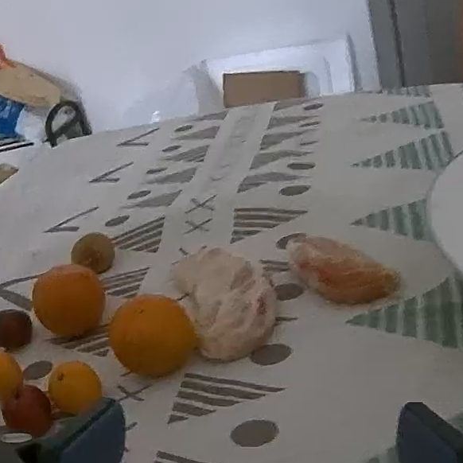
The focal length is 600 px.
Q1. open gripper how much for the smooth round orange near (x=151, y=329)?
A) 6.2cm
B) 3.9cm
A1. B

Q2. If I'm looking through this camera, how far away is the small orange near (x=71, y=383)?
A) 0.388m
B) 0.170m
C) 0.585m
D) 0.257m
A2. D

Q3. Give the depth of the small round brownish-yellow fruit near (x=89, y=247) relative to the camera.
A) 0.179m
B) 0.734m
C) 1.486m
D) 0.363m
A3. D

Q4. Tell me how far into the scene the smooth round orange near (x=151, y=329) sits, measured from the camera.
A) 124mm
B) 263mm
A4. B

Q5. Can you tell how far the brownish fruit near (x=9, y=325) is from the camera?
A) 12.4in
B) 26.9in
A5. A

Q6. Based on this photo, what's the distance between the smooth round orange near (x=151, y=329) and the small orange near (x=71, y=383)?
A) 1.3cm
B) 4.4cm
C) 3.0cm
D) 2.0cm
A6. B

